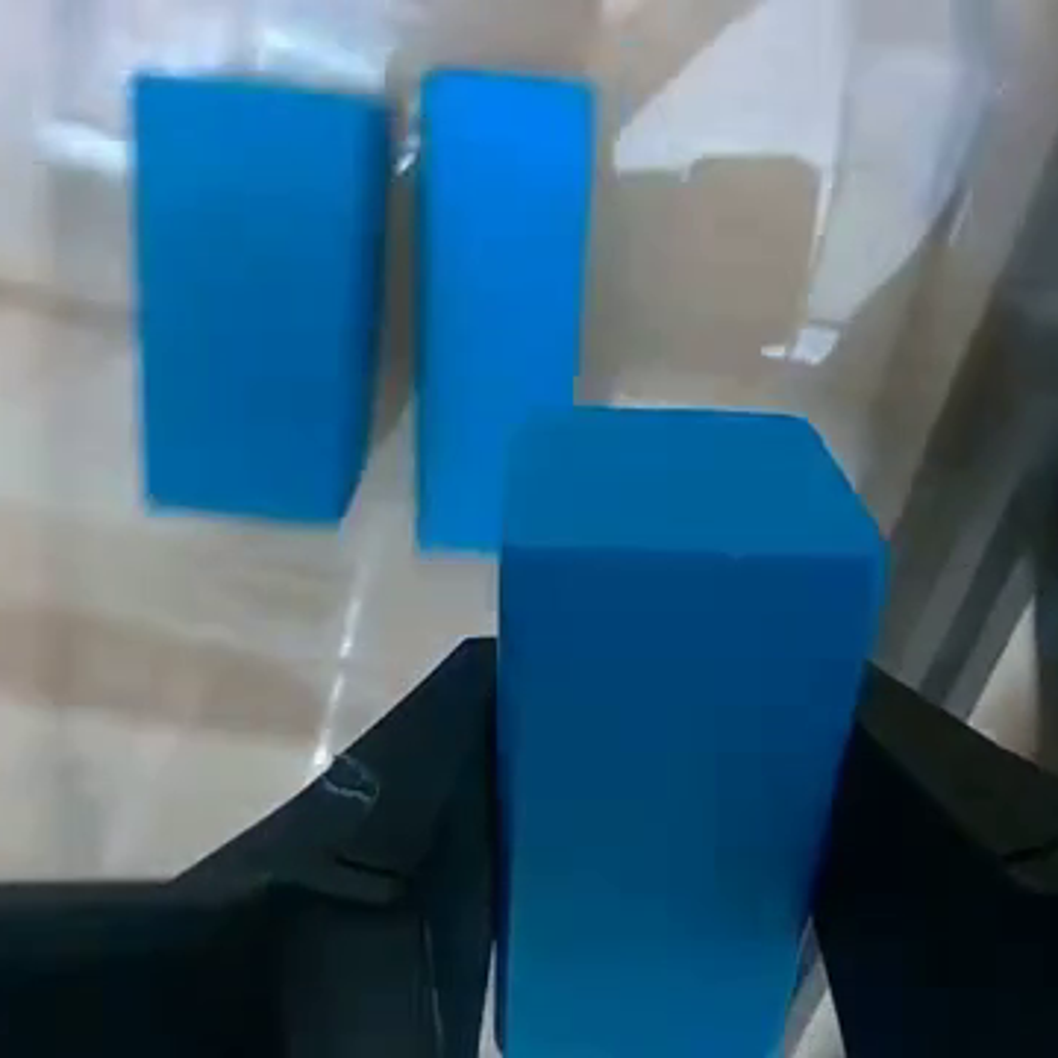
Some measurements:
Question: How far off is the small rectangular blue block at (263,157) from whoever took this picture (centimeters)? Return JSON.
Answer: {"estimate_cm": 13.1}

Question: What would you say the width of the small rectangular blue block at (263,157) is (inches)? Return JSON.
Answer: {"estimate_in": 1.4}

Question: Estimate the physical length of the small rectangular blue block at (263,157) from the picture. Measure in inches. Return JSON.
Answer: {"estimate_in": 2.5}

